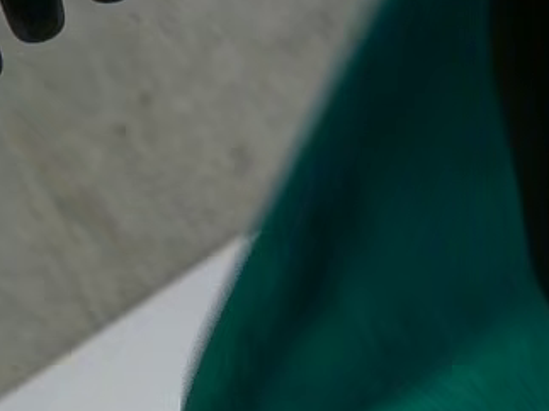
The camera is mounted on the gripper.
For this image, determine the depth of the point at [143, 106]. I'd say 24.9 inches.
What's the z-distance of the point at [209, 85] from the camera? Depth: 26.8 inches.
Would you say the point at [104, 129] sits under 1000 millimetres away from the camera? yep
